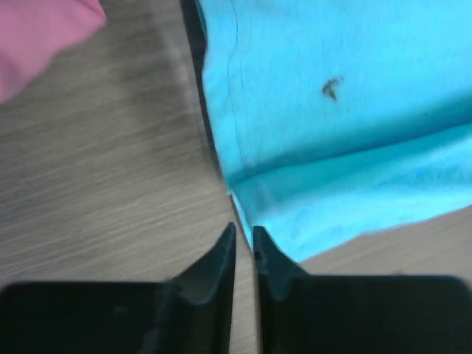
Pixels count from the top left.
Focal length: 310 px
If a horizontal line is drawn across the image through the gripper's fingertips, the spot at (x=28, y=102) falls above it.
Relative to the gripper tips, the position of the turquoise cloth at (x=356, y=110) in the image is higher.
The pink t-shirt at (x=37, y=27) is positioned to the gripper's left.
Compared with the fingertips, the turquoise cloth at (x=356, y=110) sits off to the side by 2.5 inches right.
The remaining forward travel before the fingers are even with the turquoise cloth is 2.6 inches.
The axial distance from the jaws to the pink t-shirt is 0.6 inches.
